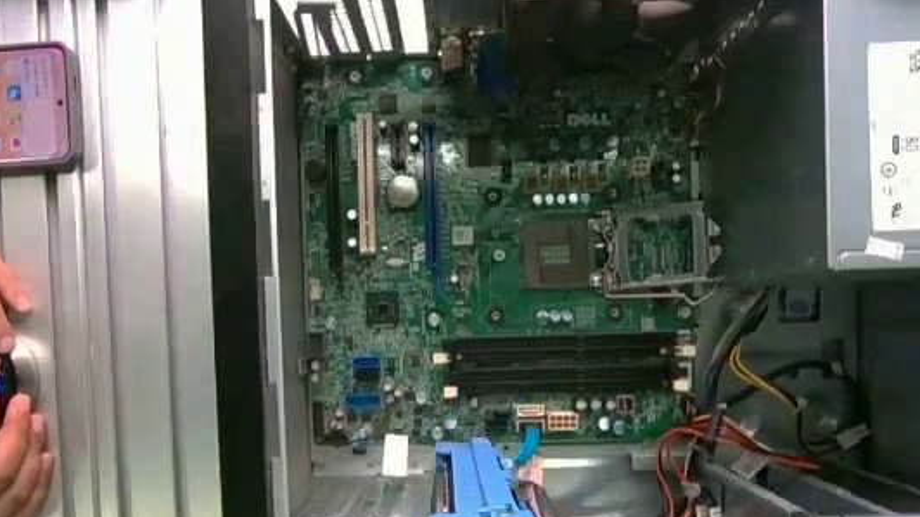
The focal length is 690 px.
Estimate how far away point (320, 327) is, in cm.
43.2
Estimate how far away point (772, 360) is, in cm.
43.5
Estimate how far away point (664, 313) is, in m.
0.43
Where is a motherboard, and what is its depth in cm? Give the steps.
Location: (511, 251)
Endpoints: (304, 248), (712, 243)
Apparent span = √((712 − 304)² + (248 − 243)²) = 408 px
True span ≈ 24.7 cm
Distance from the camera = focal length × true span ÷ apparent span = 690 × 24.7 ÷ 408 = 41.8 cm
